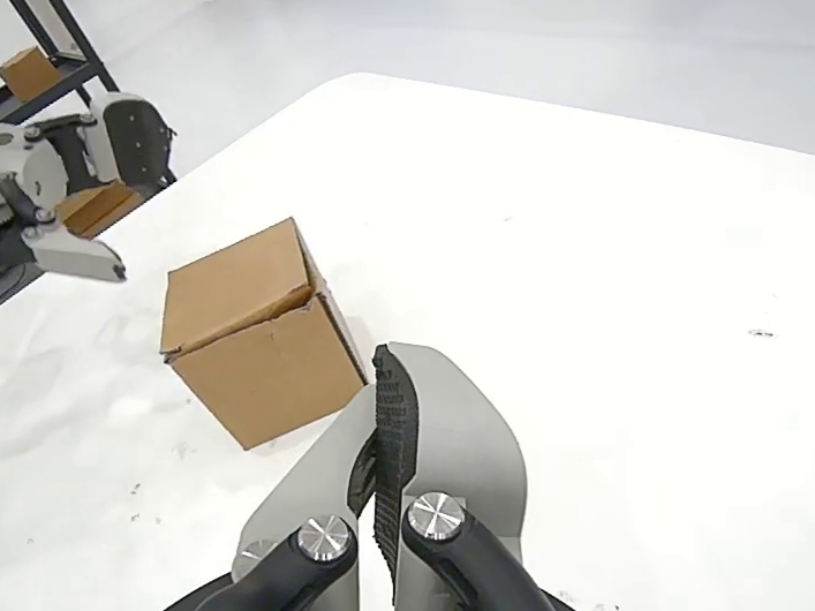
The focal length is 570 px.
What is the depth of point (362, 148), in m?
0.521
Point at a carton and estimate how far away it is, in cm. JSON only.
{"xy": [256, 329], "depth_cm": 27.6}
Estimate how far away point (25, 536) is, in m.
0.341
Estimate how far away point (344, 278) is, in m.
0.402
